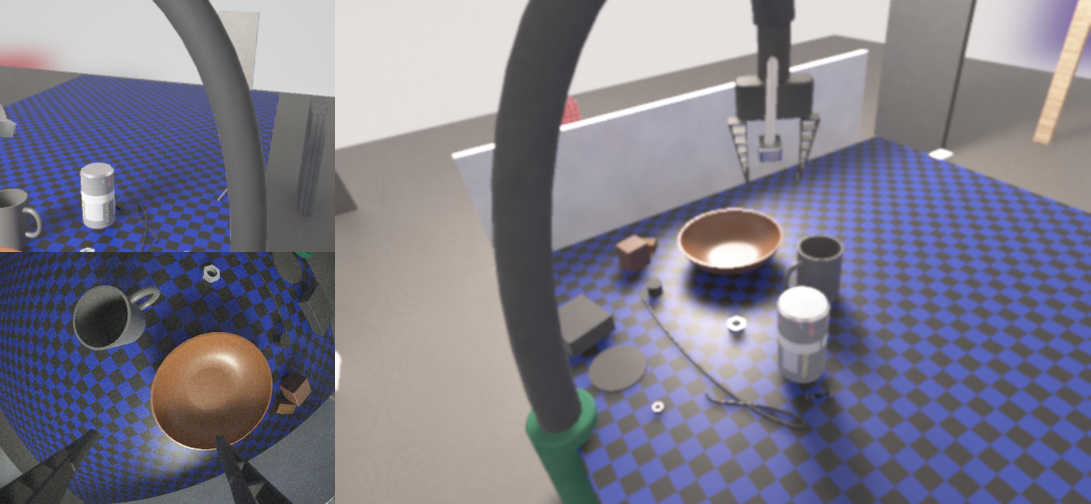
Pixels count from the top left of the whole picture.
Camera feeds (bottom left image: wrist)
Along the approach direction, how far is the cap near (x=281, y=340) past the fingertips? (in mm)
144 mm

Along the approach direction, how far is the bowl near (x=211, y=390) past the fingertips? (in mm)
165 mm

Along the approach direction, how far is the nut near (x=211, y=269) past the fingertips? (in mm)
156 mm

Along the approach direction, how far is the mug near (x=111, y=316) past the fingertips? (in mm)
159 mm

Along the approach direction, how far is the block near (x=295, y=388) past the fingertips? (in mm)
126 mm

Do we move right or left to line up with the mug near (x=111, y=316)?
Left

